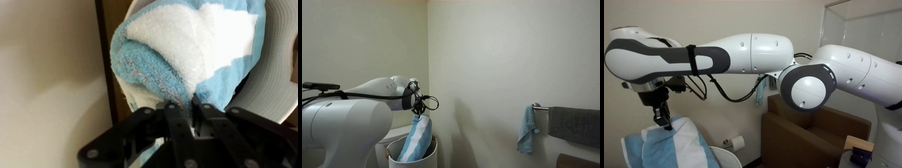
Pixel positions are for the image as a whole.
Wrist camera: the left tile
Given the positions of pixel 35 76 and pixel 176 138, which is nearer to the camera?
pixel 176 138

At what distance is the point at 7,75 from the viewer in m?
0.440

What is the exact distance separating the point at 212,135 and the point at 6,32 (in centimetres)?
54.0

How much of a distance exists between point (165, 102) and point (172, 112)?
2.5 cm

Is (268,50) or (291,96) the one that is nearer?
(291,96)

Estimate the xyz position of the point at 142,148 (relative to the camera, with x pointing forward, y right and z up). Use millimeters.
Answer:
(118, -5, -45)

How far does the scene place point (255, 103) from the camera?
44.1 centimetres

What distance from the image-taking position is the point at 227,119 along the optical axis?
0.344ft

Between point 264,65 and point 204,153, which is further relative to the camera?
point 264,65

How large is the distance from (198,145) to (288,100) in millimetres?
385

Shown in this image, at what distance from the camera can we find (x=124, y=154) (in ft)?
0.288

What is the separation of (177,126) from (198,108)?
0.042m

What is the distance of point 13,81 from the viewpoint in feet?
1.480

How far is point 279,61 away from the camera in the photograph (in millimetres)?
404

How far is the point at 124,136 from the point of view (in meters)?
0.096

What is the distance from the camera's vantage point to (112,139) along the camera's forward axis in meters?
0.093

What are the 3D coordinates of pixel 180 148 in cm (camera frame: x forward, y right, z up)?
(7.8, 1.4, -2.9)

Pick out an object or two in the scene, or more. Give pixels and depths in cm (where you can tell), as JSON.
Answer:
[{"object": "towel", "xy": [167, 32]}, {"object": "basket wall", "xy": [274, 70], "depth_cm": 41.9}]
